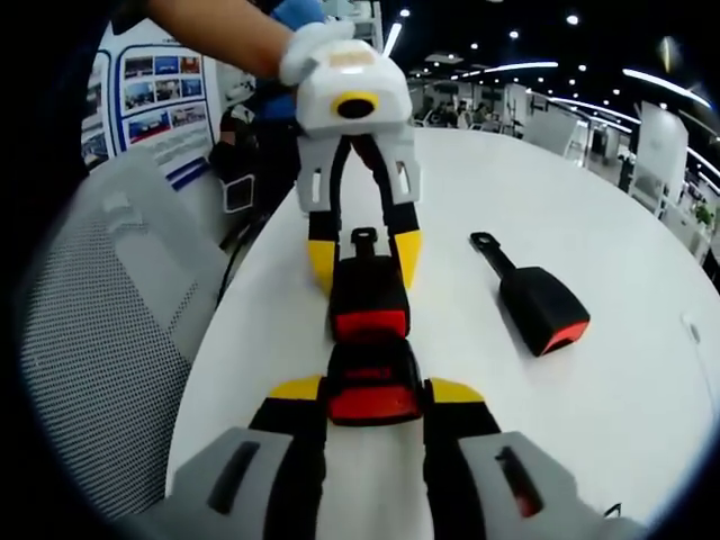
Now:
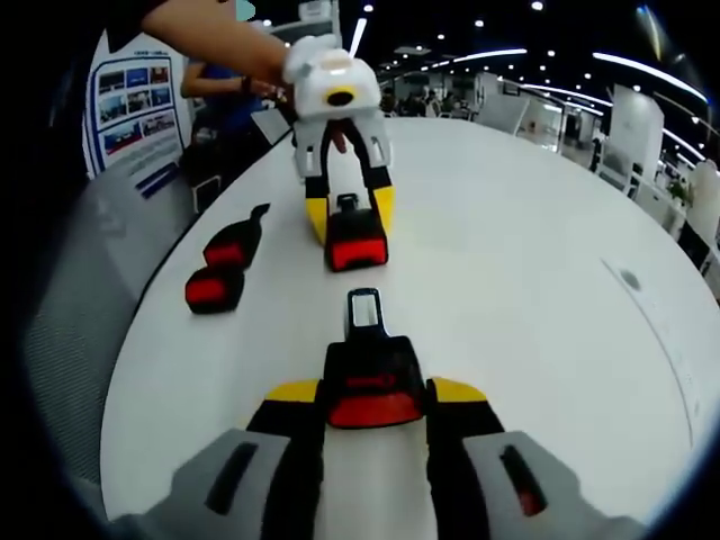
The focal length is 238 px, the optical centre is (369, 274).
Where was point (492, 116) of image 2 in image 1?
[538, 134]
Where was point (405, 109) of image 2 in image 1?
[435, 118]
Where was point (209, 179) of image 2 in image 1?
[242, 178]
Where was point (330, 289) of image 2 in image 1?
[533, 377]
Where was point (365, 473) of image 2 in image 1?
moved
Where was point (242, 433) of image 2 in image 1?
on the gripper
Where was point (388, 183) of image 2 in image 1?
moved
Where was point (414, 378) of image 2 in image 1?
on the gripper
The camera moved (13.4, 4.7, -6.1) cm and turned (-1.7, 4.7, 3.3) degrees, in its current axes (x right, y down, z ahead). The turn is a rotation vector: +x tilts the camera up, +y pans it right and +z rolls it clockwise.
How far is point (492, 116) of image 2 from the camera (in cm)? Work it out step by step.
In image 1: (538, 134)
Lens distortion: too large to triangulate
Depth ≈ 114.3 cm
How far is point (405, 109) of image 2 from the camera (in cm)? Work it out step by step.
In image 1: (435, 118)
Lens distortion: too large to triangulate
Depth ≈ 468.3 cm
